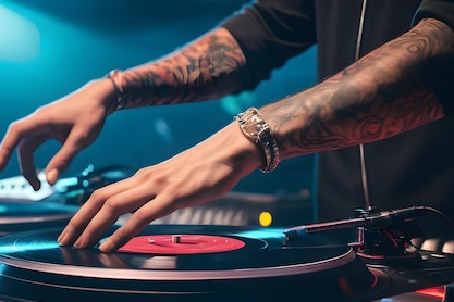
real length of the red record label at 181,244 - 11.0 cm
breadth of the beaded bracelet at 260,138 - 1.7 cm
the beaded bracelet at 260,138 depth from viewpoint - 84.5 cm
